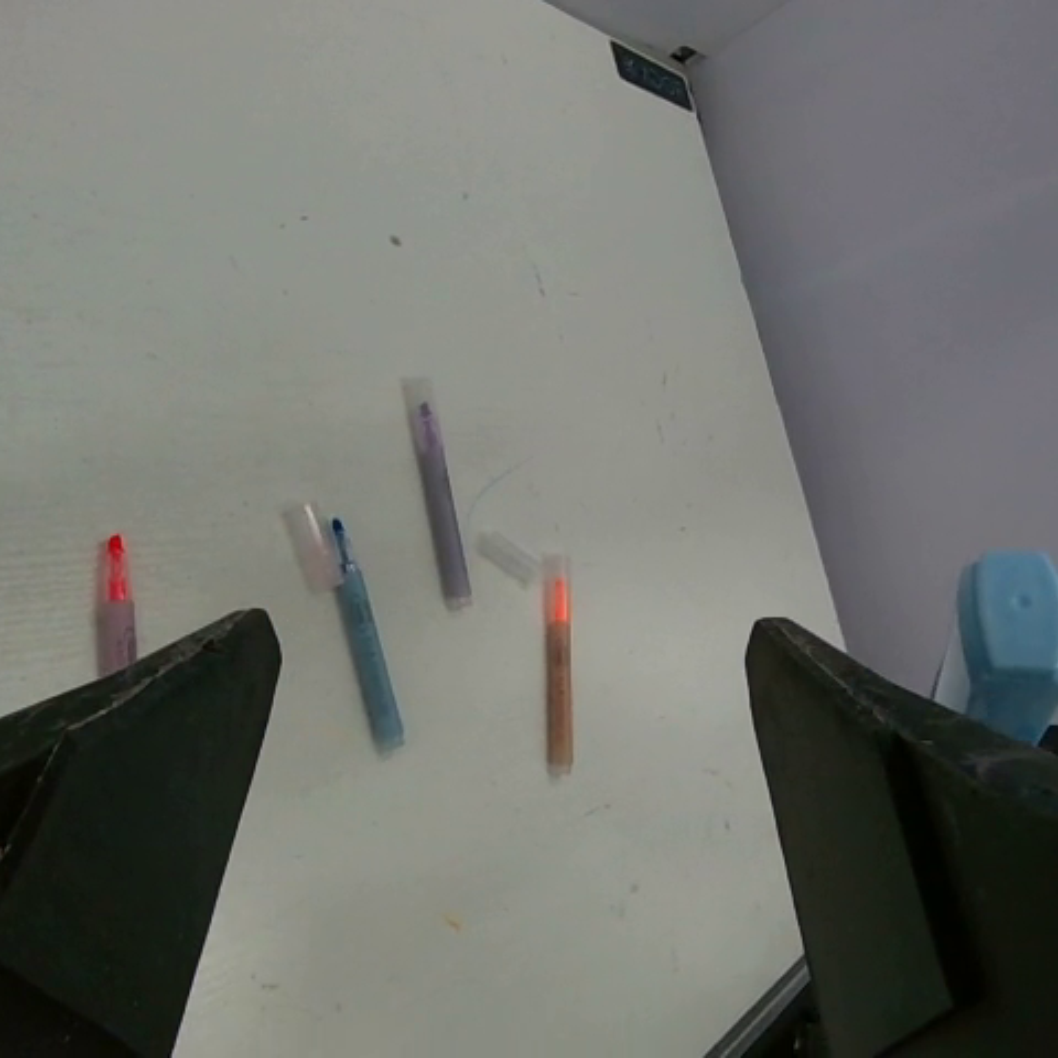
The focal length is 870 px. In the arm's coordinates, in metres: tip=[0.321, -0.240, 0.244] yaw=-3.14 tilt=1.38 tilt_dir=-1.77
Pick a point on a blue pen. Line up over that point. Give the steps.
Blue pen: pixel (375, 693)
Spot straight below the gripper: (51, 767)
Error right in the image ≈ 0.123 m
Error up in the image ≈ 0.047 m
Image right, in the arm's axes = (cos(yaw), sin(yaw)) = (cos(-3.14), sin(-3.14)) = (-1.000, -0.002)
Image up, in the arm's axes = (-sin(yaw), cos(yaw)) = (0.002, -1.000)
Move = error right × image right + error up × image up = 0.123 × (-1.000, -0.002) + 0.047 × (0.002, -1.000) = (-0.123, -0.047) m
Goal = tip + move = (0.321, -0.240) + (-0.123, -0.047) = (0.198, -0.287) m
Distance to move = √((-0.123)² + (-0.047)²) = 0.132 m
Already lined up (within 0.02 m)? 0.132 ≥ 0.02, so no
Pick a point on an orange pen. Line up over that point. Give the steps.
Orange pen: pixel (558, 567)
Spot straight below the gripper: (51, 767)
Error right in the image ≈ 0.238 m
Error up in the image ≈ 0.140 m
Image right, in the arm's axes = (cos(yaw), sin(yaw)) = (cos(-3.14), sin(-3.14)) = (-1.000, -0.002)
Image up, in the arm's axes = (-sin(yaw), cos(yaw)) = (0.002, -1.000)
Move = error right × image right + error up × image up = 0.238 × (-1.000, -0.002) + 0.140 × (0.002, -1.000) = (-0.238, -0.140) m
Goal = tip + move = (0.321, -0.240) + (-0.238, -0.140) = (0.083, -0.380) m
Distance to move = √((-0.238)² + (-0.140)²) = 0.276 m
Already lined up (within 0.02 m)? 0.276 ≥ 0.02, so no
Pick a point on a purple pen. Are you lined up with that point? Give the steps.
Purple pen: pixel (426, 430)
Spot straight below the gripper: (51, 767)
Error right in the image ≈ 0.134 m
Error up in the image ≈ 0.182 m
Image right, in the arm's axes = (cos(yaw), sin(yaw)) = (cos(-3.14), sin(-3.14)) = (-1.000, -0.002)
Image up, in the arm's axes = (-sin(yaw), cos(yaw)) = (0.002, -1.000)
Move = error right × image right + error up × image up = 0.134 × (-1.000, -0.002) + 0.182 × (0.002, -1.000) = (-0.134, -0.182) m
Goal = tip + move = (0.321, -0.240) + (-0.134, -0.182) = (0.187, -0.422) m
Distance to move = √((-0.134)² + (-0.182)²) = 0.226 m
Lined up (within 0.02 m)? 0.226 ≥ 0.02, so no
